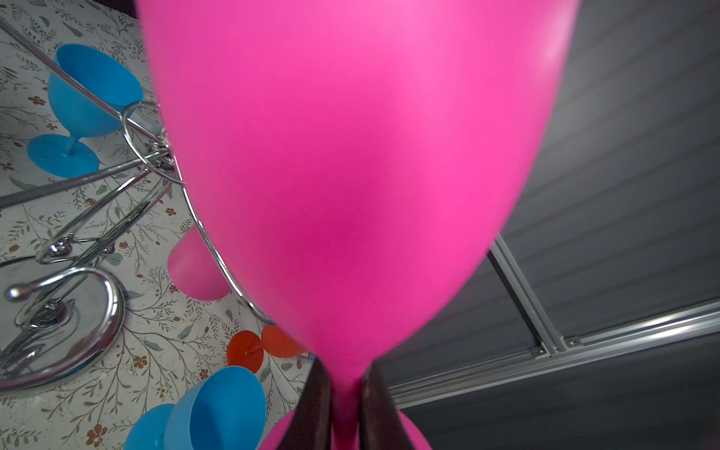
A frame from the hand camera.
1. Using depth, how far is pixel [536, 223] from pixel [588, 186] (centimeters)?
10.1 cm
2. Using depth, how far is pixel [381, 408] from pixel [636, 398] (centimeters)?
62.6 cm
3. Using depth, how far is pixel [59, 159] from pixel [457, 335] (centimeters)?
83.0 cm
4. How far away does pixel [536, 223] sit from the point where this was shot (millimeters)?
509 mm
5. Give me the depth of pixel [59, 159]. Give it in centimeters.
38.0 cm
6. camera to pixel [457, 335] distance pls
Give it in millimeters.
626 mm
